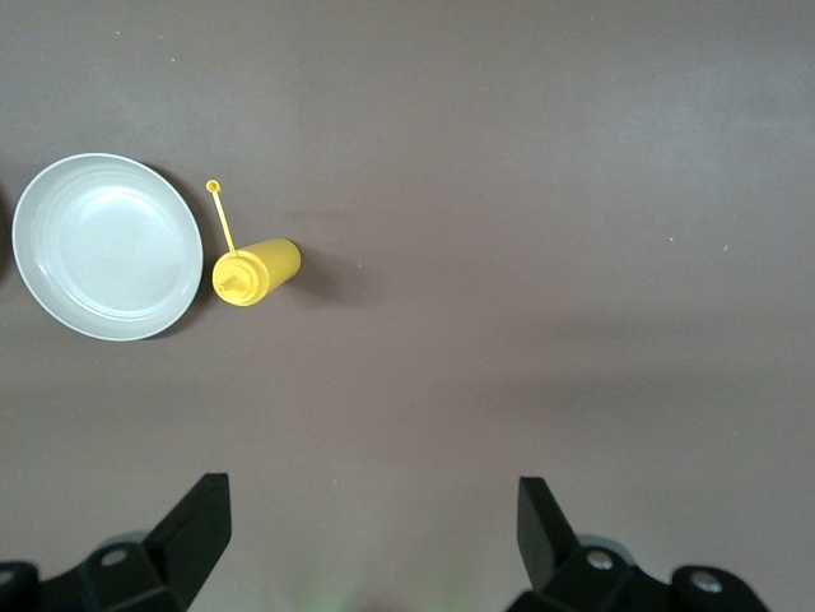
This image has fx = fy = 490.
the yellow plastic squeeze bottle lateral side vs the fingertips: Left.
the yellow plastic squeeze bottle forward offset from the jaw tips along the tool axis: 10.0 inches.
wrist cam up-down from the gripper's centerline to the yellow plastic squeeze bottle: Up: 2.3 inches.
